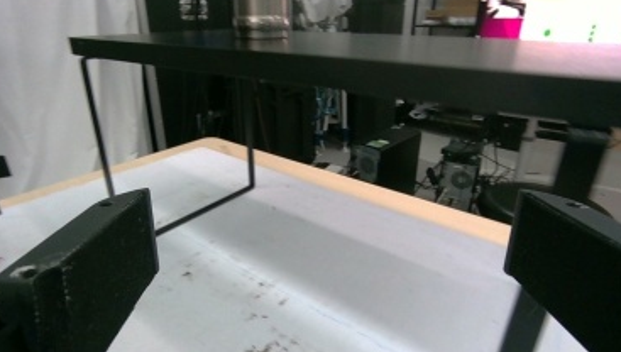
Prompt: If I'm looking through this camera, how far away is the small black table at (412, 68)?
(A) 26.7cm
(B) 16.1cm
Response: (B)

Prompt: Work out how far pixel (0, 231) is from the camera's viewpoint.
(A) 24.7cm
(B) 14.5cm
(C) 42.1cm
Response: (C)

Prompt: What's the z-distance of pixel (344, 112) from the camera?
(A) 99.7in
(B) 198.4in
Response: (A)

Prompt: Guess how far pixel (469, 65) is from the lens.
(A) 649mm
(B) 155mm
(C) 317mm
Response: (B)

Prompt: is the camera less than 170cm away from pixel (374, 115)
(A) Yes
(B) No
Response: (B)

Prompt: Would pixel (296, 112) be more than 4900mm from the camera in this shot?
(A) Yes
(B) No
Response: (B)

